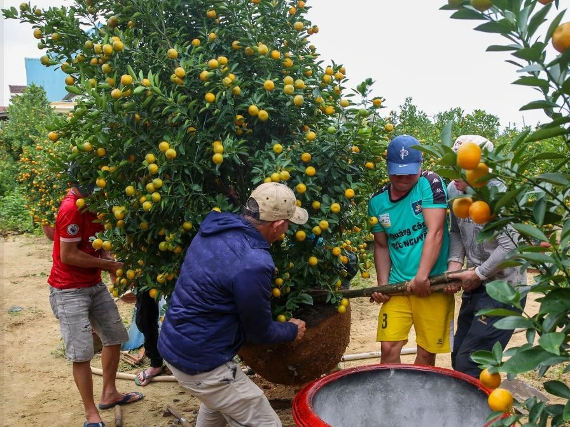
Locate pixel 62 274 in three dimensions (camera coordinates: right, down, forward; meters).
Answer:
(-1.49, 0.41, 3.60)

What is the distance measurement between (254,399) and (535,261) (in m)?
1.62

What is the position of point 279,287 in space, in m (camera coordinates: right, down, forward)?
(-0.03, 0.42, 3.07)

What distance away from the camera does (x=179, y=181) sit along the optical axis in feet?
9.22

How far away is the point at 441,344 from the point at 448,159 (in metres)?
2.29

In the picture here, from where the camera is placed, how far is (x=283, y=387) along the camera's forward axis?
421 centimetres

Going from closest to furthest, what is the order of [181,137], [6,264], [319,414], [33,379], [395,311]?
[319,414] < [181,137] < [395,311] < [33,379] < [6,264]

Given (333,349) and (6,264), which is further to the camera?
(6,264)

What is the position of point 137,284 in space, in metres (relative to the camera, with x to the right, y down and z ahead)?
(-0.88, 0.42, 3.20)

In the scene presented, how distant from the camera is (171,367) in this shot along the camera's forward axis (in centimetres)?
259

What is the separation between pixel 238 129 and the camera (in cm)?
290

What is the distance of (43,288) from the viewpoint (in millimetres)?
7893

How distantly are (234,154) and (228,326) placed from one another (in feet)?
2.78

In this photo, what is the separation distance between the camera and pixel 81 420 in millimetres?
3882

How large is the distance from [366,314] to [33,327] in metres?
3.81

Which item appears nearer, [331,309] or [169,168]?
[169,168]

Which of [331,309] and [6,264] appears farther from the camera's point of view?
[6,264]

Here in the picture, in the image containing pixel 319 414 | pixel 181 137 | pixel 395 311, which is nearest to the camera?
pixel 319 414

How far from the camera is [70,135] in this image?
2.92 meters

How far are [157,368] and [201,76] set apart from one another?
2806 millimetres

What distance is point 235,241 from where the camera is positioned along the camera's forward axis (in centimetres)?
247

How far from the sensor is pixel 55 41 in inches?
122

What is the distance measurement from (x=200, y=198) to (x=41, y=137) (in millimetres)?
11192
